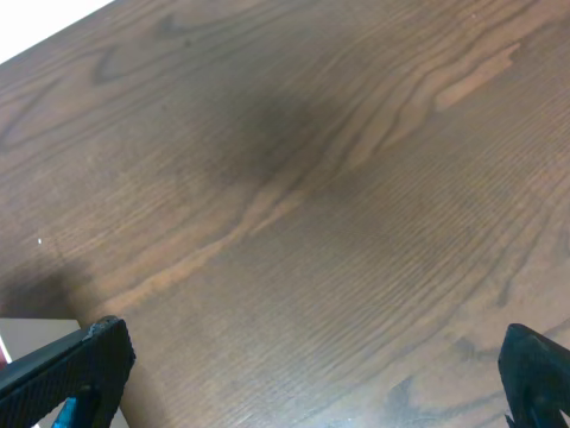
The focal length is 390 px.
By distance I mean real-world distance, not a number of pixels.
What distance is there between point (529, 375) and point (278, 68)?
1.308ft

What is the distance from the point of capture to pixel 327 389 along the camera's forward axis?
1.061ft

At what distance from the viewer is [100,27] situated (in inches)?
18.60

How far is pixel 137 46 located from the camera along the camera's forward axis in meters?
0.456

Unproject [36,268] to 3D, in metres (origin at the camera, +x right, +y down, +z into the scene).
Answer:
(-0.243, 0.053, 0.392)

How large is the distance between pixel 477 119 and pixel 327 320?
24.8 cm

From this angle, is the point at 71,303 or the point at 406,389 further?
the point at 71,303

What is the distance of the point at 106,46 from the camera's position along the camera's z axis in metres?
0.462

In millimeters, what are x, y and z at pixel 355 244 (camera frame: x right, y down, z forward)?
(66, 28, 355)

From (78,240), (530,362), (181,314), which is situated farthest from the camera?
(78,240)

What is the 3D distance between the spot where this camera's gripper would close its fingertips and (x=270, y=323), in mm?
259

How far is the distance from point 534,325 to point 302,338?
20.0 cm

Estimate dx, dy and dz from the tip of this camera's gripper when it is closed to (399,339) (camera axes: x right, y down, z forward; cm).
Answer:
(9.3, 7.4, 23.2)

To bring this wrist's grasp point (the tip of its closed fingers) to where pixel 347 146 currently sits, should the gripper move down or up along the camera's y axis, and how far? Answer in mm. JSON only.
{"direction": "up", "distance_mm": 102}

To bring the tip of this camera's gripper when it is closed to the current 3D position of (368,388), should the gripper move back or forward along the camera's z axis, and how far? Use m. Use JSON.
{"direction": "forward", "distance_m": 0.224}

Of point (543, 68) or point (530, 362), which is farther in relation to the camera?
point (543, 68)

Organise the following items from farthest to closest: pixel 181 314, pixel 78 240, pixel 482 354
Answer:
pixel 78 240
pixel 181 314
pixel 482 354

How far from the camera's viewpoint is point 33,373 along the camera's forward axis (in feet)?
0.224

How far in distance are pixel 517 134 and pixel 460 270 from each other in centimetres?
15.0

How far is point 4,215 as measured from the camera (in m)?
0.414

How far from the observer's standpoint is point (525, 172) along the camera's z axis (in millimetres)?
352

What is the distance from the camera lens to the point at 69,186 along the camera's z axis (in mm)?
414

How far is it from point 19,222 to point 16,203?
0.074 feet

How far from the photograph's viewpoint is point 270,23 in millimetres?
442

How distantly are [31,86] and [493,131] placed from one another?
0.511 meters

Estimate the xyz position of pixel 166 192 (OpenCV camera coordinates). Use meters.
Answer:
(-0.118, -0.022, 0.397)
